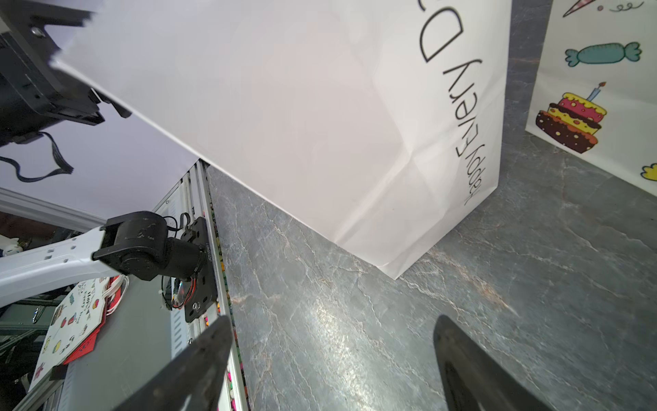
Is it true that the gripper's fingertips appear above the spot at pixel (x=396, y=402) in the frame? Yes.
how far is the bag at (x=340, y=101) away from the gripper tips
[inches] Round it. 3in.
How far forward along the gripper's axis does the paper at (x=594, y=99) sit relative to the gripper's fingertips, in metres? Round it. 0.13m in the pointing direction.
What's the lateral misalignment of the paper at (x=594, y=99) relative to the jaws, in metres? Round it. It's 0.20m right.
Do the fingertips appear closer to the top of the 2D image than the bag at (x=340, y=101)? No.
